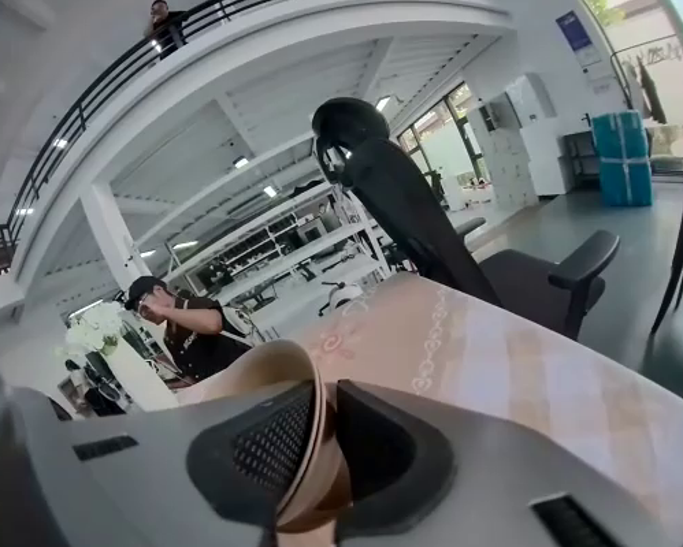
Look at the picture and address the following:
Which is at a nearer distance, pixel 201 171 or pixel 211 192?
pixel 211 192

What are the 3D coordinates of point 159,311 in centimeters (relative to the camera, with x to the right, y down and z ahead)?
(-71.3, 14.5, 63.6)

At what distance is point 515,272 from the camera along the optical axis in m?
0.686

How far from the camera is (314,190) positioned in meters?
1.531

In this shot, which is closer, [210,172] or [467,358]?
[467,358]

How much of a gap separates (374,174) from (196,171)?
3.576m

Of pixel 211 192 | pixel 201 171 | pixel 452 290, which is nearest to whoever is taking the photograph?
pixel 452 290

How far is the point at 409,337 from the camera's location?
24.1 centimetres

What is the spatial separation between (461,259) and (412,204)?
0.143 meters

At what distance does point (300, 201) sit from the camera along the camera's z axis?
5.058 ft

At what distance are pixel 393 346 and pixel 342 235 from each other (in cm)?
152.0

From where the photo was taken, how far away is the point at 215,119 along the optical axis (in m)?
1.882

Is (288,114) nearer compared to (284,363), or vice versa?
(284,363)

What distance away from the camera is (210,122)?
187.6cm

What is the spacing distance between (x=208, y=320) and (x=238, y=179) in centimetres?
137.7

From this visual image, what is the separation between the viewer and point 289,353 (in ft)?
0.387

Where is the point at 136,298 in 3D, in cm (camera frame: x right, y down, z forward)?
(-82.7, 9.8, 61.1)

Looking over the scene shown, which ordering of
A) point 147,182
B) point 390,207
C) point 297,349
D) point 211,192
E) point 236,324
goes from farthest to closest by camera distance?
point 147,182 > point 211,192 > point 236,324 > point 390,207 > point 297,349

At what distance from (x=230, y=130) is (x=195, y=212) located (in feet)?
4.844

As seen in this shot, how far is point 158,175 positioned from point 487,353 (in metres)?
3.613

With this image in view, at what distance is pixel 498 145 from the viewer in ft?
8.343

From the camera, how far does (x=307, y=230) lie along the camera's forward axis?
7.834ft

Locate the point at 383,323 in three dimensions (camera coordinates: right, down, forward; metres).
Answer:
(0.062, 0.072, 0.294)
